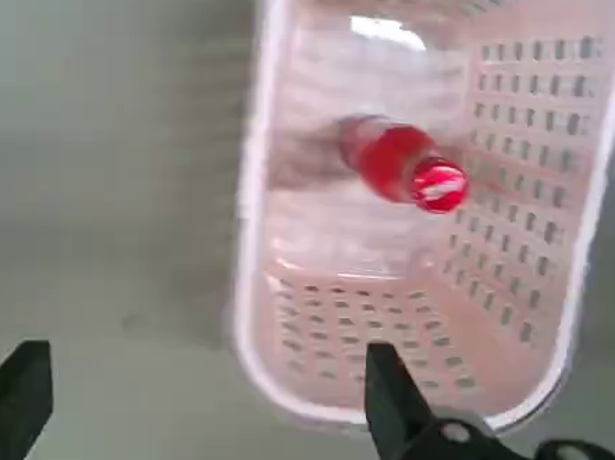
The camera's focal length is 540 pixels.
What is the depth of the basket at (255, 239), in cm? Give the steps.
Actual span: about 20.0 cm
Edge pixels: (244, 143), (605, 180)
Span in pixels = sqrt((605 - 244)^2 + (180 - 143)^2) = 363 px
Depth = focal length * actual span / span in pixels = 540 * 20.0 / 363 = 29.8 cm
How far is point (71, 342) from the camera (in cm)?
50.1
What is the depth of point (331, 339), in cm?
38.5
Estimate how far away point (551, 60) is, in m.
0.336
